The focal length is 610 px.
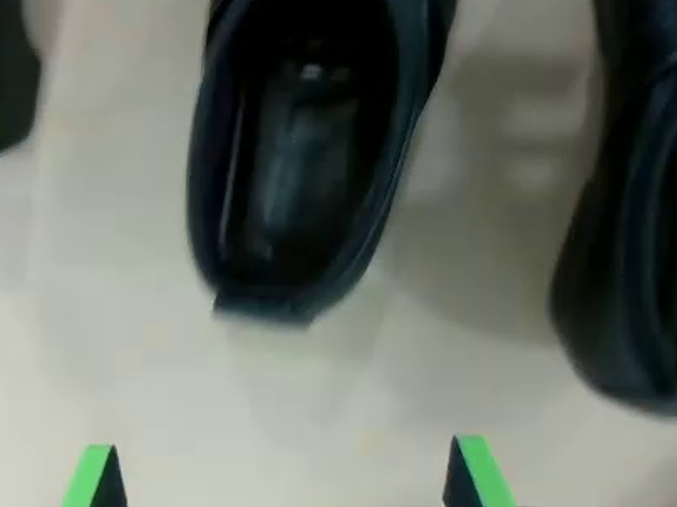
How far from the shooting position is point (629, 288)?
7.25 inches

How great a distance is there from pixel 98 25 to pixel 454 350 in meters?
0.225

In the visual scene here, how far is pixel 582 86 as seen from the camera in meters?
0.252

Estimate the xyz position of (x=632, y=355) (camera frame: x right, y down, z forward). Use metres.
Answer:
(0.100, 0.033, 0.188)

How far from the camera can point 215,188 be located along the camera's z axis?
18.8cm

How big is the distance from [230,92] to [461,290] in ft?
0.455

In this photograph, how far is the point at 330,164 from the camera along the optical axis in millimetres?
256

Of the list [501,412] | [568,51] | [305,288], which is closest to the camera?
[305,288]

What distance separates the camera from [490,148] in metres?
0.260

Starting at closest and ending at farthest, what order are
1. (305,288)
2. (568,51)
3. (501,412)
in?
(305,288), (568,51), (501,412)

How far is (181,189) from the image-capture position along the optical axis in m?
0.269

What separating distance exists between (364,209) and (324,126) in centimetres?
8.3

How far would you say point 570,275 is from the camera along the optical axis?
0.233 metres

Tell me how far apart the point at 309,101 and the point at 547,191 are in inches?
4.38

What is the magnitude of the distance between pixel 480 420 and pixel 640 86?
17.0 centimetres

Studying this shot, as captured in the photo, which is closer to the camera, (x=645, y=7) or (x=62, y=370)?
(x=645, y=7)

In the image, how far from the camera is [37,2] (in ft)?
0.841

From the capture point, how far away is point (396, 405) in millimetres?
281

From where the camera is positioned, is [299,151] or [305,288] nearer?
[305,288]

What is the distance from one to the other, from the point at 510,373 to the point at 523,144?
0.345 ft

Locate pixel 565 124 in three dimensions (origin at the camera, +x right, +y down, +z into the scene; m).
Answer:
(0.102, -0.058, 0.256)

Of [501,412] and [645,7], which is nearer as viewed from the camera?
[645,7]

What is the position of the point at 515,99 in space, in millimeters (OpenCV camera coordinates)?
(78, -68, 255)
